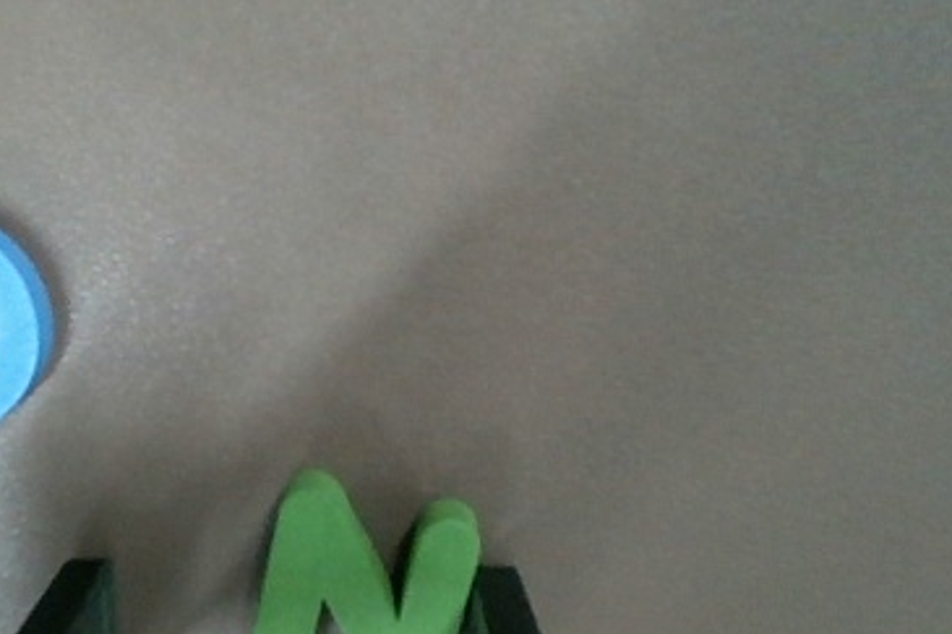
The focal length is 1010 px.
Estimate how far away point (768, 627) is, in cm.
15.2
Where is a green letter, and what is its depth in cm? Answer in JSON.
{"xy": [322, 564], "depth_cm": 14.5}
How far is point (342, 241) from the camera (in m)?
0.146
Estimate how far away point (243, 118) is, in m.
0.143
